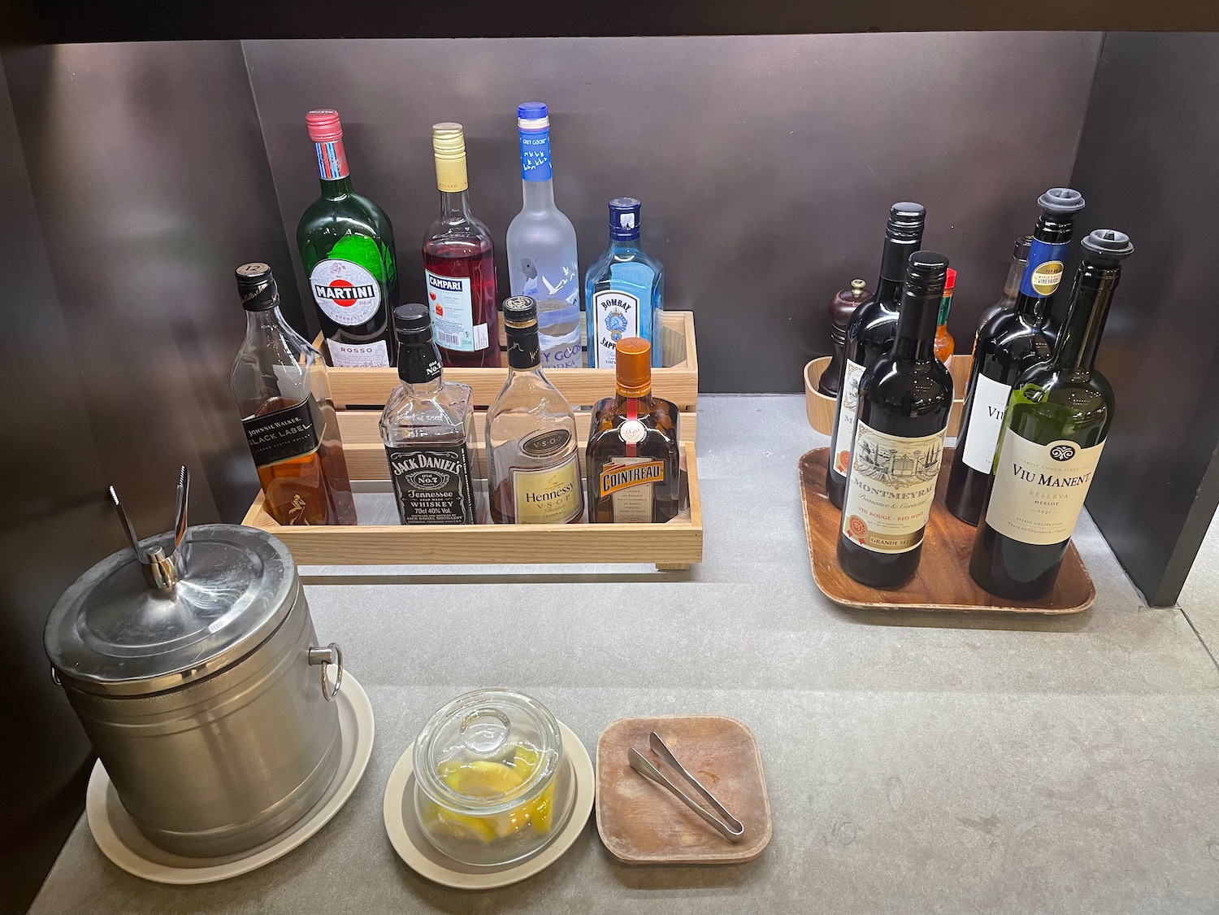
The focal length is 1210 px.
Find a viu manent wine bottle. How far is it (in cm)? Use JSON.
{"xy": [1050, 442], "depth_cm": 90.3}
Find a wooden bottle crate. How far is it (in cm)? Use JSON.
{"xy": [499, 538], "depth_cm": 100.8}
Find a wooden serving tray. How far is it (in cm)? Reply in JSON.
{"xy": [934, 563], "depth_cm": 104.2}
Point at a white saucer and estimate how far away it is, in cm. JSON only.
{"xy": [232, 865], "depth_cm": 81.7}
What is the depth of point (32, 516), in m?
0.820
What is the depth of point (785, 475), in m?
1.174
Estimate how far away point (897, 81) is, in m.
1.119
